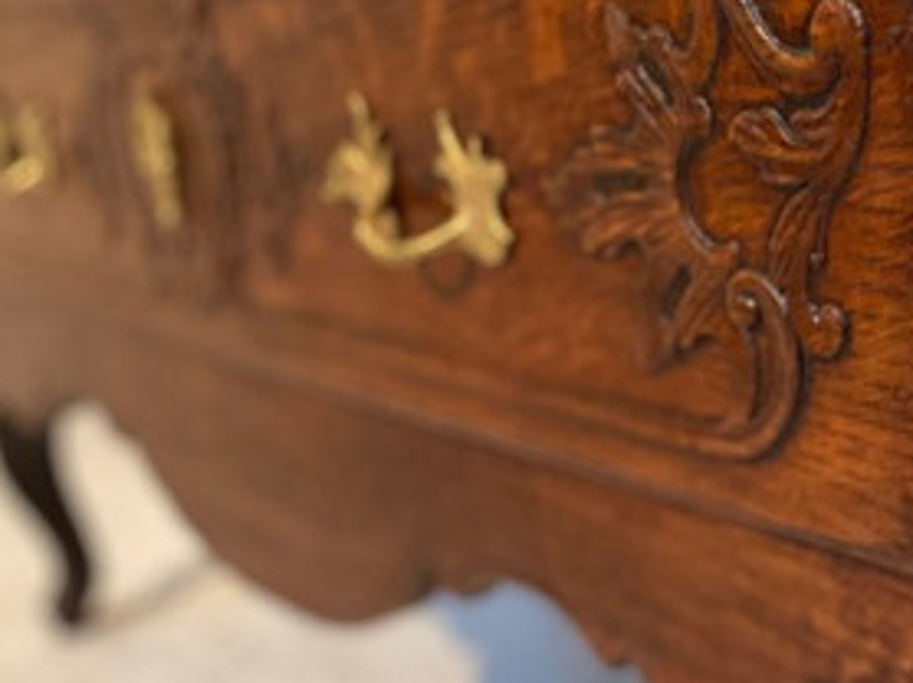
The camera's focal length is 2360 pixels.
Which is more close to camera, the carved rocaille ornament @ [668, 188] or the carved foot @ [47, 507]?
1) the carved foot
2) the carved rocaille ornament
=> 2
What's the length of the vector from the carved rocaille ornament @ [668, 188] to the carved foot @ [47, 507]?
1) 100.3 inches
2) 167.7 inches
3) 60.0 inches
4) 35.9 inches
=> 4
